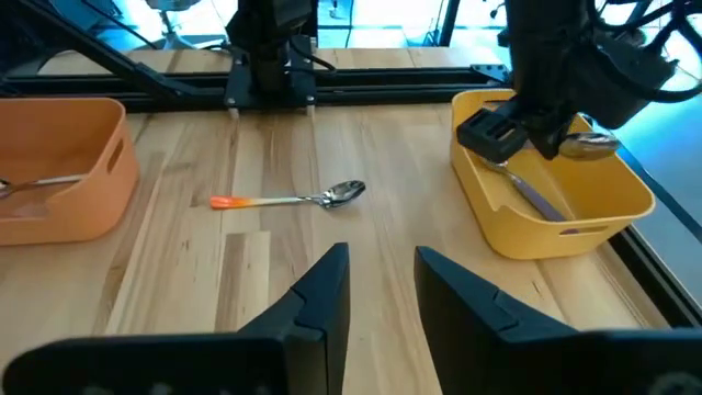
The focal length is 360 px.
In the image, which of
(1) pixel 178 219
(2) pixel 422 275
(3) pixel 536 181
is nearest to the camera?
(2) pixel 422 275

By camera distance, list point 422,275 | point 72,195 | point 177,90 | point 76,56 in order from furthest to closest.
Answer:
1. point 76,56
2. point 177,90
3. point 72,195
4. point 422,275

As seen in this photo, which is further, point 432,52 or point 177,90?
point 432,52

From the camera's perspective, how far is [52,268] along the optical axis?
0.33 meters

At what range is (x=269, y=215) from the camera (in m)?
0.38

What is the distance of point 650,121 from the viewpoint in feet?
6.92

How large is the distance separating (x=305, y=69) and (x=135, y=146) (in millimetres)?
250

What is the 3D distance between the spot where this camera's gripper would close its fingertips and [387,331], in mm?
221

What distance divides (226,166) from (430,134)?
0.27 m

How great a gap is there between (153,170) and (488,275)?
15.54 inches

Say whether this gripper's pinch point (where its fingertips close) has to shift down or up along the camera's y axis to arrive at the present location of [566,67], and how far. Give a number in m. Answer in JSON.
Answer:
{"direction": "up", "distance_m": 0.118}

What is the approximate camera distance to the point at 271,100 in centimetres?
49.1

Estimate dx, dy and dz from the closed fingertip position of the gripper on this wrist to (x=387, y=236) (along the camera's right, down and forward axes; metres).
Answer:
(0.021, 0.022, 0.266)

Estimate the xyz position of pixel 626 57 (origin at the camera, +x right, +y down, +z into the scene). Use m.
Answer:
(0.192, -0.100, 0.250)

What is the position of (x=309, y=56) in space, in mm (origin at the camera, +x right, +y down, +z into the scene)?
(-72, -211, 528)

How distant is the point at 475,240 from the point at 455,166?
10.4 cm

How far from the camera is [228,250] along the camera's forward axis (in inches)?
13.87

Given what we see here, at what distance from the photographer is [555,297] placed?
0.34 meters

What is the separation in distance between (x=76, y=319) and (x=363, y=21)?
274.3 cm

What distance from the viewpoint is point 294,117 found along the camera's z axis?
0.51m

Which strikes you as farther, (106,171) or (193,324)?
(106,171)

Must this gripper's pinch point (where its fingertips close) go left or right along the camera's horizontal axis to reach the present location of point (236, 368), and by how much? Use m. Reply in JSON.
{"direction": "left", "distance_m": 0.022}

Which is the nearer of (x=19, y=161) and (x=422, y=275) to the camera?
(x=422, y=275)

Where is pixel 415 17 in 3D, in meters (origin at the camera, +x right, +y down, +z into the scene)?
(0.442, -1.395, 2.727)

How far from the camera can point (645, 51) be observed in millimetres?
250

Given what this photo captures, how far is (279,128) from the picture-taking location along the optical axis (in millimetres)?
486

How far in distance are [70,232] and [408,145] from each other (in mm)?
383
